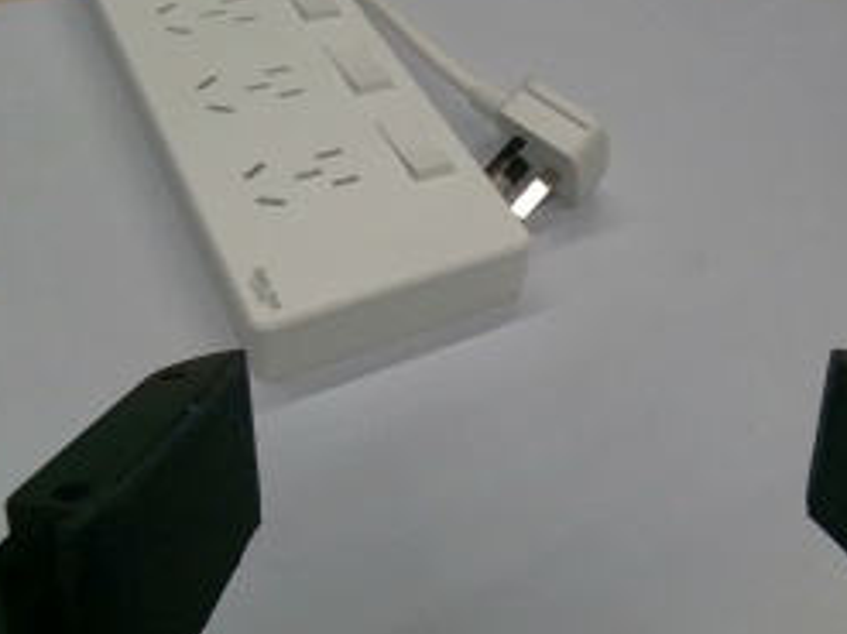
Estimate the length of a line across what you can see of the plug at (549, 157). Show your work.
Actual size ≈ 4.2 cm
Endpoints: (512, 95), (577, 204)
Size in the image = √((577 − 512)² + (204 − 95)²) = 127 px
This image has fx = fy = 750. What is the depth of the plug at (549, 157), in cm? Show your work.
Distance from the camera = focal length × actual size ÷ size in the image = 750 × 4.2 ÷ 127 = 24.8 cm
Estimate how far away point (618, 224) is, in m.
0.265
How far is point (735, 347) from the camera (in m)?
0.241
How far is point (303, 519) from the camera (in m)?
0.190
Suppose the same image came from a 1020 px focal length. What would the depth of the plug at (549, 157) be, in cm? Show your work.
Distance from the camera = focal length × actual size ÷ size in the image = 1020 × 4.2 ÷ 127 = 33.7 cm
